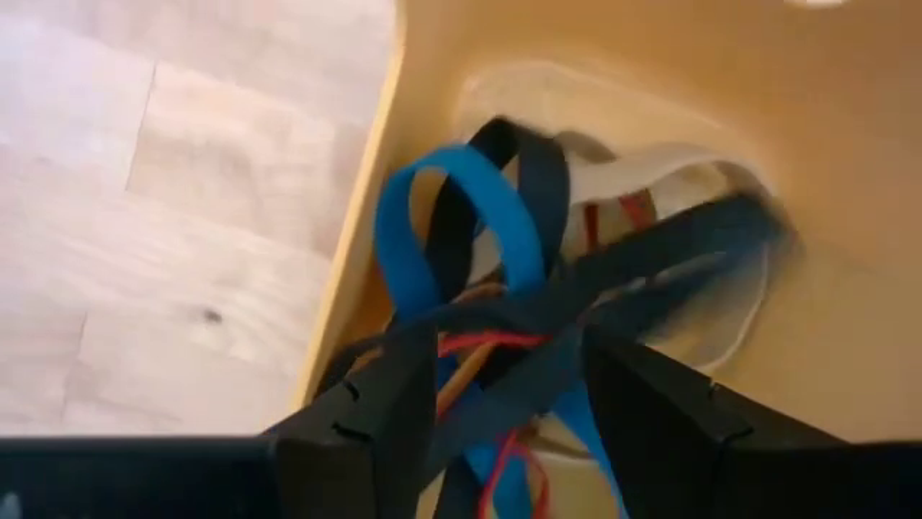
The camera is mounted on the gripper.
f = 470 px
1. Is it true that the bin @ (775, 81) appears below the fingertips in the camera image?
No.
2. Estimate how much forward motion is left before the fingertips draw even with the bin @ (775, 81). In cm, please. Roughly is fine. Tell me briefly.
That'd be 4 cm.
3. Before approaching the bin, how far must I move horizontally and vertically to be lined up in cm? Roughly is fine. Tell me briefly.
Shift 7 cm right and 6 cm up.
